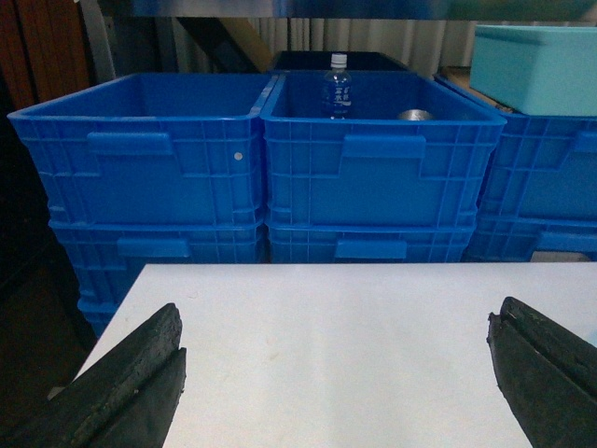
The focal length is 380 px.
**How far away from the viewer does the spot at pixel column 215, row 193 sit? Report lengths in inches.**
20.4in

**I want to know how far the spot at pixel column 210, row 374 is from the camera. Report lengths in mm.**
393mm

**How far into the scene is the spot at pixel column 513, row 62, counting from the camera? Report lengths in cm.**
52.3cm

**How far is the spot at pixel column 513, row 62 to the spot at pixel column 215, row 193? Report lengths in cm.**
45.3cm

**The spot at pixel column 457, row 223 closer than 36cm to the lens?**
no

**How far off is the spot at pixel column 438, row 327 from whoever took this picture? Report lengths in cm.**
45.6cm

